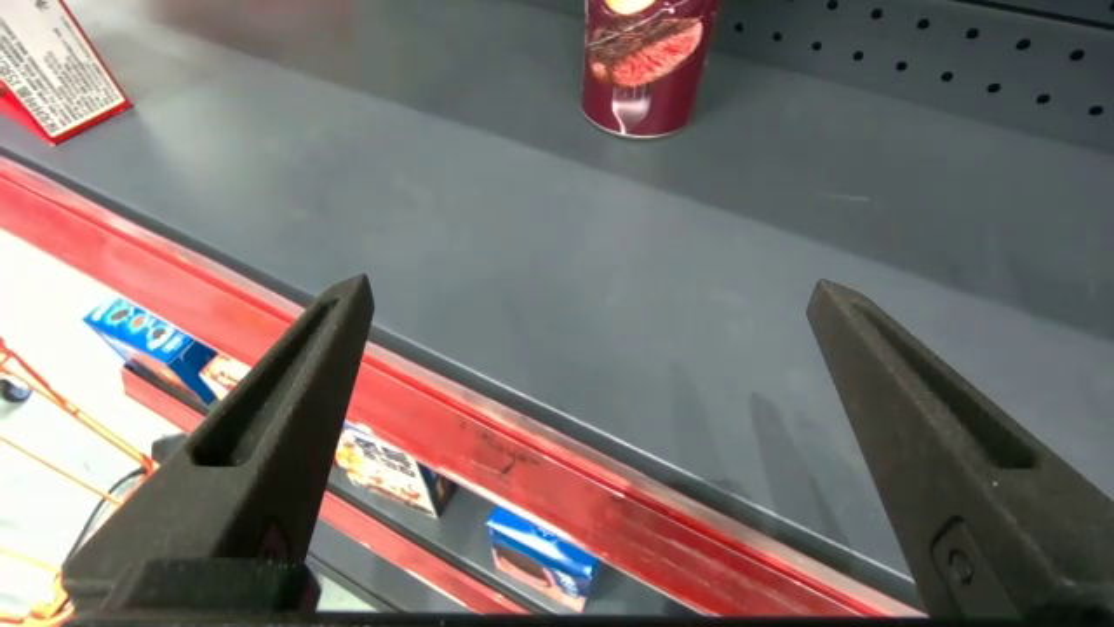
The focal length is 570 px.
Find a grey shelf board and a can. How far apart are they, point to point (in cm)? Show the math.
Grey shelf board: pixel (354, 136), depth ~ 30.6 cm
Can: pixel (648, 35), depth ~ 26.3 cm
Gap in the image plane ~ 15.4 cm
Depth gap = 30.6 - 26.3 = 4.3 cm
Straight-line distance = sqrt(gap in the image plane**2 + depth gap**2) = sqrt(15.4**2 + 4.3**2) = 16.0 cm
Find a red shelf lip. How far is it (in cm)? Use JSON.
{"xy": [724, 568], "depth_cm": 18.5}
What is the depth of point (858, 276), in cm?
25.6
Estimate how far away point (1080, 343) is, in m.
0.24
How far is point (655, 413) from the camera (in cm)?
20.9
